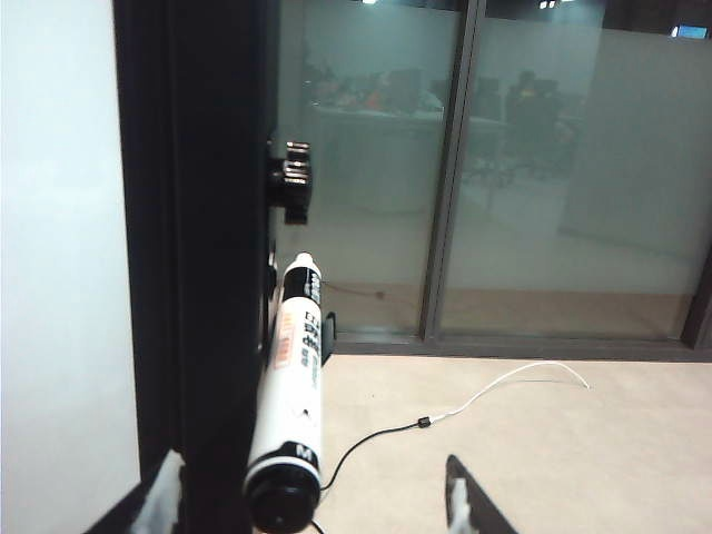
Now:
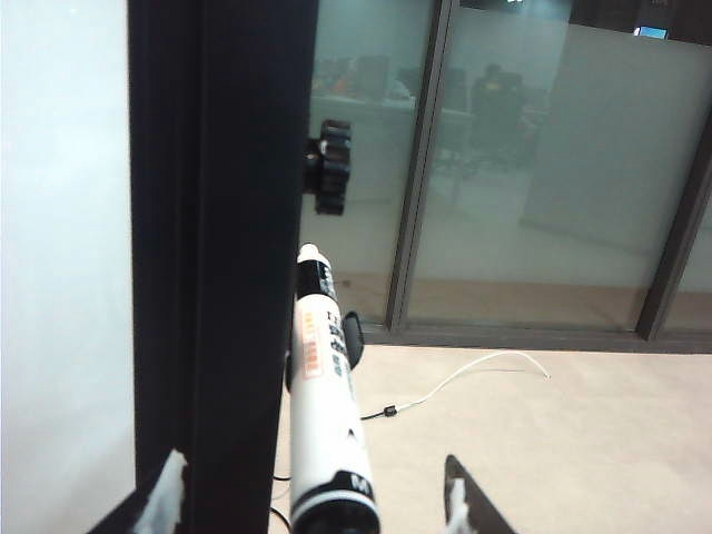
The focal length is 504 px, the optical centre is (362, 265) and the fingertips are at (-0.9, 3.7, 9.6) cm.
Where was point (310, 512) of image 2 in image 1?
[259, 473]
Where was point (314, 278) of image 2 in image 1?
[300, 283]
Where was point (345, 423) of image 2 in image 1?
[302, 404]
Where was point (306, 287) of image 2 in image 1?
[291, 291]
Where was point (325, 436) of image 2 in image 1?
[281, 414]
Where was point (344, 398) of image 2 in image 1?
[305, 385]
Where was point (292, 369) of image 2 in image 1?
[268, 363]
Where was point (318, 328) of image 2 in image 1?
[295, 326]
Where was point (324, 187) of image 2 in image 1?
[288, 201]
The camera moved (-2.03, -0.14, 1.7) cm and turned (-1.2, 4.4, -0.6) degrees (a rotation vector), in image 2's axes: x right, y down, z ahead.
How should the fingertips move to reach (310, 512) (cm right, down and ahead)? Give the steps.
Match in image 1: (259, 473)
Lens distortion: small
Corrected for the turn = (259, 473) rotated by (1.2, -4.4, 0.6) degrees = (217, 463)
Shift in x = 217 - 310 = -93 px
Pixels from centre = 217 - 362 = -145 px
Depth = (focal length * move right - pixels from centre * move ahead) / shift = (504 * (-2.03) - (-145) * 1.7) / (-93) = (-1023.12 - (-246.5)) / (-93) = -776.62 / (-93) = 8.4 cm
Right of the camera = (x - centre x) * depth / focal length = (310 - 362) * 8.4 / 504 = -0.9 cm
Down from the camera = (y - centre y) * depth / focal length = (512 - 265) * 8.4 / 504 = 4.1 cm
Offset = (right, down, depth) - fingertips = (-0.9, 4.1, 8.4) - (-0.9, 3.7, 9.6) = (0.0, 0.4, -1.2) cm
Would closing now pinch that exact spot? yes
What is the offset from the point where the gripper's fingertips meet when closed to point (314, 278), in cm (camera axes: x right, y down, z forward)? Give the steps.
Match in image 1: (300, 283)
Lens distortion: small
Corrected for the turn = (300, 283) rotated by (1.2, -4.4, 0.6) degrees = (260, 272)
Shift in x = 260 - 314 = -54 px
Pixels from centre = 260 - 362 = -102 px
Depth = (focal length * move right - pixels from centre * move ahead) / shift = (504 * (-2.03) - (-102) * 1.7) / (-54) = (-1023.12 - (-173.4)) / (-54) = -849.72 / (-54) = 15.7 cm
Right of the camera = (x - centre x) * depth / focal length = (314 - 362) * 15.7 / 504 = -1.5 cm
Down from the camera = (y - centre y) * depth / focal length = (278 - 265) * 15.7 / 504 = 0.4 cm
Offset = (right, down, depth) - fingertips = (-1.5, 0.4, 15.7) - (-0.9, 3.7, 9.6) = (-0.6, -3.3, 6.1) cm
Would closing now pinch that exact spot? no
